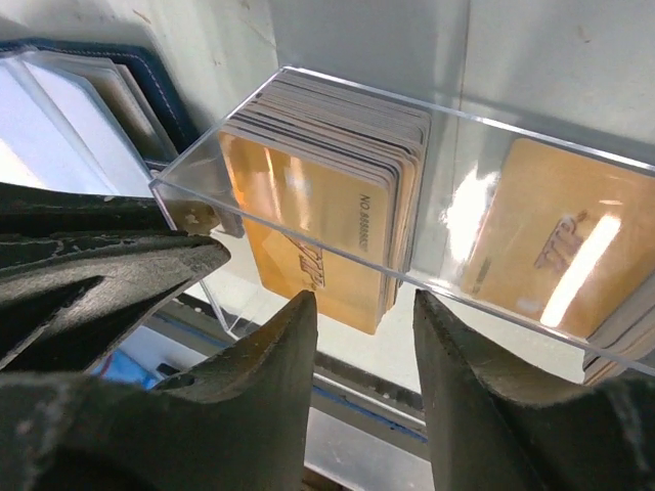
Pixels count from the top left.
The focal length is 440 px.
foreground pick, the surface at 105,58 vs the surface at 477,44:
surface at 477,44
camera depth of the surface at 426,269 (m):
0.194
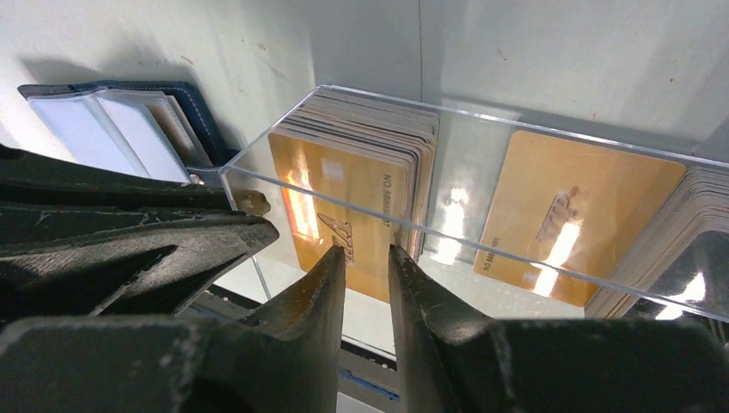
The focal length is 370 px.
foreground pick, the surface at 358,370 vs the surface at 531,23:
surface at 531,23
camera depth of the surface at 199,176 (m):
0.215
